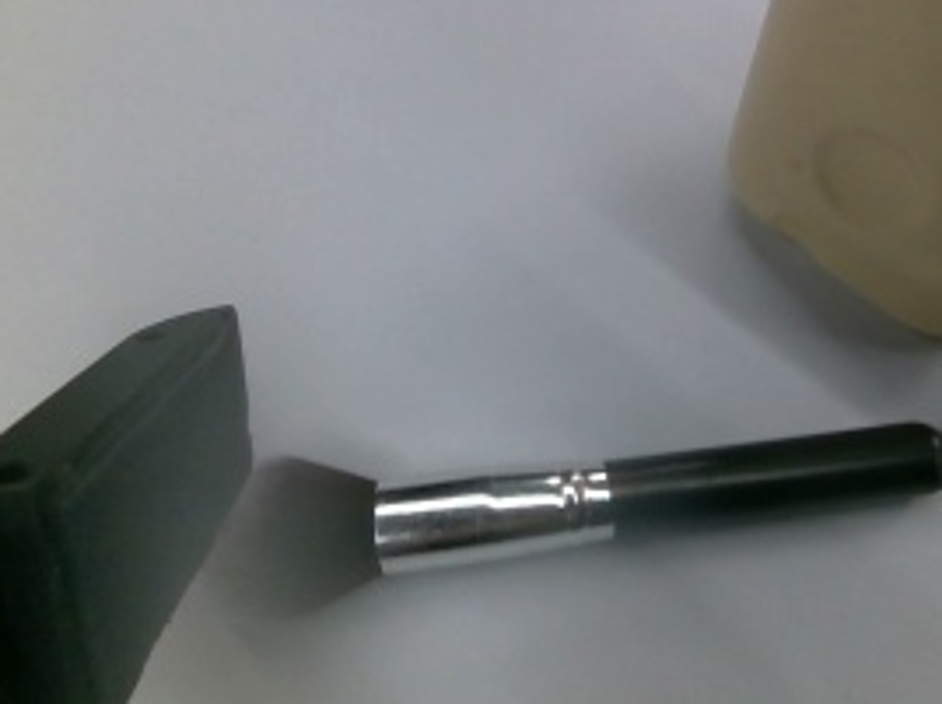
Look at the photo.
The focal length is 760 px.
- What's the minimum gripper opening that fits around the silver ferrule at [481, 520] in mm? No need to be exact.
- 18 millimetres
- Estimate the physical length of the silver ferrule at [481, 520] from the picture. (in mm) No need to be exact.
- 49 millimetres
- How much distance separates the camera from the silver ferrule at [481, 520] in mm? No need to be exact.
- 162 millimetres
